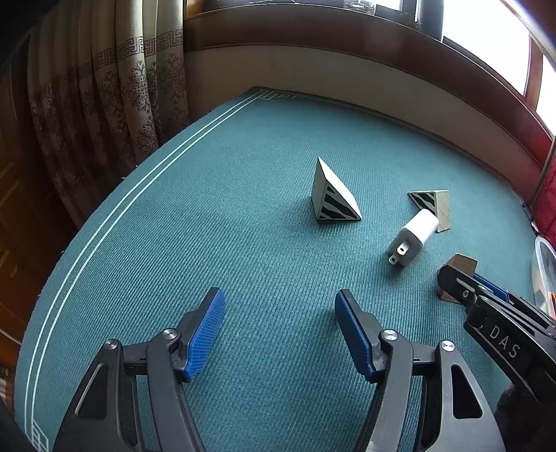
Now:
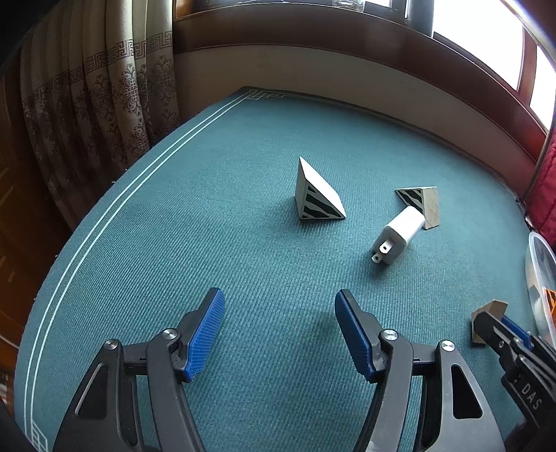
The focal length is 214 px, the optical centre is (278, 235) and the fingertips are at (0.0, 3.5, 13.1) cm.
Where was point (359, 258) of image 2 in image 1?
[375, 260]
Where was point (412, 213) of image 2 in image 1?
[427, 216]
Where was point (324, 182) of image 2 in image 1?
[340, 183]
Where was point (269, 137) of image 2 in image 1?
[282, 137]
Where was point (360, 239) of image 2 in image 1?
[376, 240]
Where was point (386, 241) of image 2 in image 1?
[403, 243]
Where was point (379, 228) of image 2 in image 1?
[394, 231]
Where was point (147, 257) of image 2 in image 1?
[160, 254]
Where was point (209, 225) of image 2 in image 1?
[225, 223]
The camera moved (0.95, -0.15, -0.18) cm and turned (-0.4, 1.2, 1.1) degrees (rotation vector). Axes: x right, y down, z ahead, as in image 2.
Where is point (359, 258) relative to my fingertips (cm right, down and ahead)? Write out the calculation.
Match in image 1: (375, 260)
Lens distortion: too large to triangulate
Depth by eye ~ 15.3 cm
Right of the camera ~ 6.1 cm
Down from the camera ~ 1.7 cm
Offset = (right, down, depth) - fingertips = (6.1, 1.7, 15.3) - (0.0, 3.5, 13.1) = (6.1, -1.8, 2.2) cm
Between the fingers? no
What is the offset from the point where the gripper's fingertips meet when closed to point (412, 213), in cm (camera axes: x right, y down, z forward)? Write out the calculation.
Match in image 1: (427, 216)
Lens distortion: too large to triangulate
Depth by eye ~ 14.5 cm
Right of the camera ~ 10.7 cm
Down from the camera ~ -1.8 cm
Offset = (right, down, depth) - fingertips = (10.7, -1.8, 14.5) - (0.0, 3.5, 13.1) = (10.7, -5.3, 1.4) cm
Between the fingers? no
